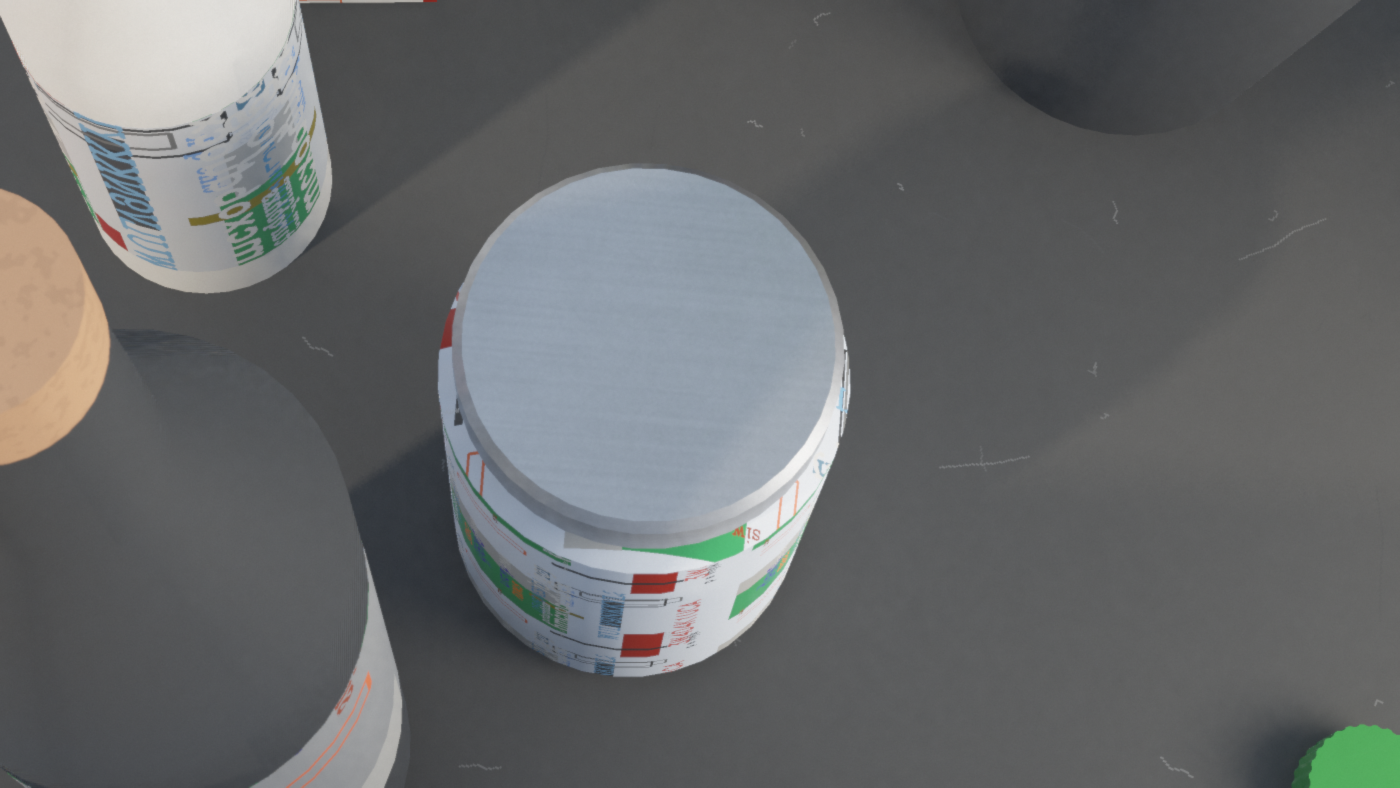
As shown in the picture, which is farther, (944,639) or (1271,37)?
(944,639)

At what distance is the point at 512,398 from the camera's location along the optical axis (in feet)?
1.511

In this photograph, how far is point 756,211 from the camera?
18.74 inches

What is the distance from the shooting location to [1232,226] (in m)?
0.622

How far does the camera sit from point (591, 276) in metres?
0.469

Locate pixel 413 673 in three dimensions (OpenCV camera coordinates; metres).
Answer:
(-0.069, 0.067, 0.571)

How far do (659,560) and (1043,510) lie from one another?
0.155 metres

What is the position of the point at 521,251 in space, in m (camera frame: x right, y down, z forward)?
(-0.035, -0.028, 0.470)

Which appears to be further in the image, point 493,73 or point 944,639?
point 493,73

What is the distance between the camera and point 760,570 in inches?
19.98

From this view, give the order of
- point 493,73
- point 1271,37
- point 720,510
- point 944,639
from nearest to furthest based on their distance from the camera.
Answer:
point 720,510
point 1271,37
point 944,639
point 493,73

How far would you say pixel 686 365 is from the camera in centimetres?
46.5

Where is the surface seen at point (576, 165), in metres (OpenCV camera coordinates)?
(-0.032, -0.059, 0.615)

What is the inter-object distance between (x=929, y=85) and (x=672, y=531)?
0.214 metres

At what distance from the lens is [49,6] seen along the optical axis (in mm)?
478

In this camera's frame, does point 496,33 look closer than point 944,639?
No

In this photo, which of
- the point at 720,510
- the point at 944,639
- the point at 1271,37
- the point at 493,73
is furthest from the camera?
the point at 493,73

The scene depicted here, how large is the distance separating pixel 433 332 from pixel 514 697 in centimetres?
9.5

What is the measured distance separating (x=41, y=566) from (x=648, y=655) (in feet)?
0.757

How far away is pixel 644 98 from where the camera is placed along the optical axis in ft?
2.042

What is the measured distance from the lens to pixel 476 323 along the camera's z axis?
465mm

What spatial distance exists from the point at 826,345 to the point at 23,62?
0.597ft

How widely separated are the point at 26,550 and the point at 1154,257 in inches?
14.33
